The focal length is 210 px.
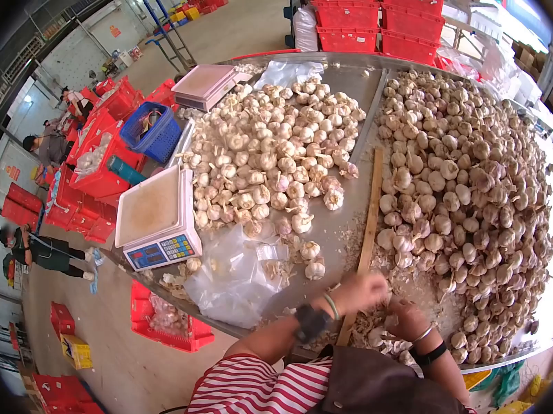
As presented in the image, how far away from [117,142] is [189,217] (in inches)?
37.64

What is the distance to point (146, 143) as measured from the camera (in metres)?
0.705

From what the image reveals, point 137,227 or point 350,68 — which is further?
point 350,68

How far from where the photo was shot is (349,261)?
528 mm

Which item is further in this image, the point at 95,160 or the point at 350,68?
the point at 95,160

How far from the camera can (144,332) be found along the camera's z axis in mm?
1104

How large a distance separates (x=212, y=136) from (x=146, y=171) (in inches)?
17.41

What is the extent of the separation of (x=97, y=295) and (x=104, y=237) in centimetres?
69.5

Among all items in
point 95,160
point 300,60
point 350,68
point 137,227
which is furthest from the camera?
point 95,160

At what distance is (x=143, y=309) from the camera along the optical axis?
120.3cm

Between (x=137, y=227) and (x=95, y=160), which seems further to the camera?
(x=95, y=160)

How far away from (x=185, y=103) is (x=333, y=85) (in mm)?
726

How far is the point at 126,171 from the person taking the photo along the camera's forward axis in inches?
27.67

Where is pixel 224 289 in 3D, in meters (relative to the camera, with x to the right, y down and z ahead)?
(-0.135, 0.215, 0.510)

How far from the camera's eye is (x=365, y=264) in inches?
19.45

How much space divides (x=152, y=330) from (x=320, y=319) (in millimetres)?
1479

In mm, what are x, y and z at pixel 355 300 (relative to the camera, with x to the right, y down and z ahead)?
(150, 178, 357)

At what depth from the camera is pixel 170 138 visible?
31.66 inches

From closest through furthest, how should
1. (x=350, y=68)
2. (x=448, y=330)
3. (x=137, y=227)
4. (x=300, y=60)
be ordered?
(x=448, y=330) → (x=137, y=227) → (x=350, y=68) → (x=300, y=60)

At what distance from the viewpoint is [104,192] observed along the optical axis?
1146 millimetres

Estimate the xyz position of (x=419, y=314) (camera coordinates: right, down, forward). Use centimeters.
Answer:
(30.9, 23.3, 33.5)

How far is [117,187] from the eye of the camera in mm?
1113

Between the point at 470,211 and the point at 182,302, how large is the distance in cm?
86.9
